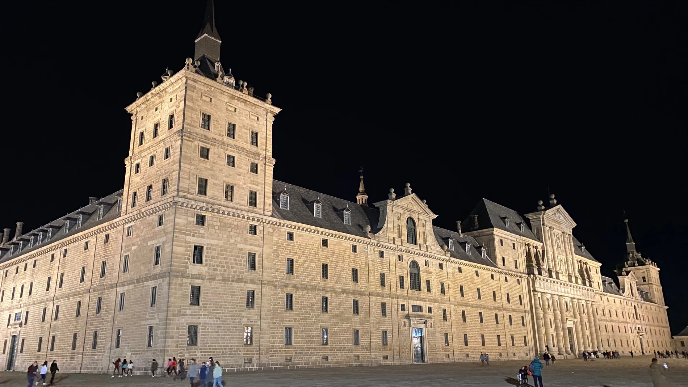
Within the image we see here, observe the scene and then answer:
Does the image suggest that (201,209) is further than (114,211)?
No

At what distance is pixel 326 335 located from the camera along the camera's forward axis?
48.0 m

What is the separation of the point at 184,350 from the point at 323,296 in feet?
48.7

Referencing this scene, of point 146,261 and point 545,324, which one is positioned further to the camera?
point 545,324

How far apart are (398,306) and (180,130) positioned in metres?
29.1

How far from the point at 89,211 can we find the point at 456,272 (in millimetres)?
44744

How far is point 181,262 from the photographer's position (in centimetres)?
3894

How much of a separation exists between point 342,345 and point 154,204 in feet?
68.8

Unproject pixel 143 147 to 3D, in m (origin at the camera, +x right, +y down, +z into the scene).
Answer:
(-17.23, -3.99, 46.09)

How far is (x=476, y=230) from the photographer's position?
7894 cm

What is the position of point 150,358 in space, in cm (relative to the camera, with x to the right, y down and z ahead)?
(-1342, 1148, 3712)

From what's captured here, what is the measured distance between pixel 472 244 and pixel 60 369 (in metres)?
53.2

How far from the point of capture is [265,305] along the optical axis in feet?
143

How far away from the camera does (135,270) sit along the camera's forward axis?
42094 millimetres

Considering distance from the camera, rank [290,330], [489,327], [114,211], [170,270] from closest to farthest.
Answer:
[170,270]
[290,330]
[114,211]
[489,327]

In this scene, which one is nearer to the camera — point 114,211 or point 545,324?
point 114,211

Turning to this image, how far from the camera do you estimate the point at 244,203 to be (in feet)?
147

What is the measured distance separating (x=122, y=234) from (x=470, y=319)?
42307mm

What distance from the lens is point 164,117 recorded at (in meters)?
44.6

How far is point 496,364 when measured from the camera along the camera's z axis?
57.9m

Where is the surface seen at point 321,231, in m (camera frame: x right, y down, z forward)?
(-2.12, 3.57, 50.22)

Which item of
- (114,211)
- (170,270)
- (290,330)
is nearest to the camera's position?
(170,270)

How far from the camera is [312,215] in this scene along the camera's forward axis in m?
52.4
